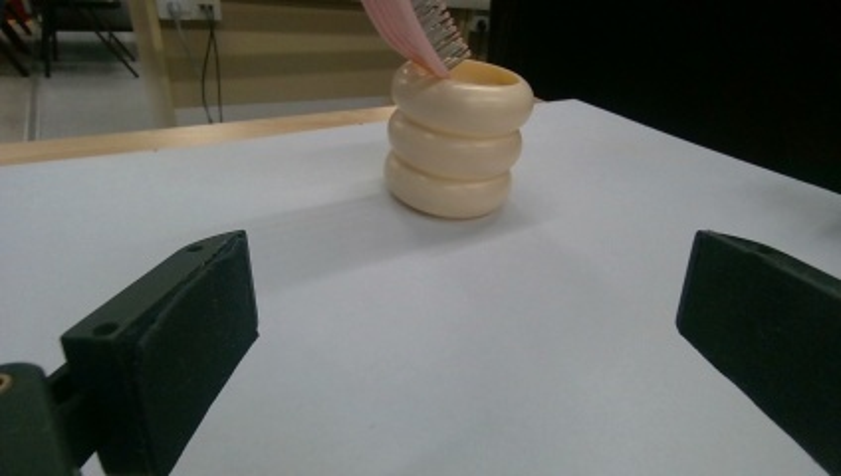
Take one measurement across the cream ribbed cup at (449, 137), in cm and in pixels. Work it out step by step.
True size ≈ 9.5 cm
Endpoints: (390, 132), (521, 144)
Apparent size = √((521 − 390)² + (144 − 132)²) = 132 px
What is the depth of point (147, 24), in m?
1.33
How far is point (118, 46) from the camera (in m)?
2.82
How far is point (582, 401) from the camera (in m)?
0.20
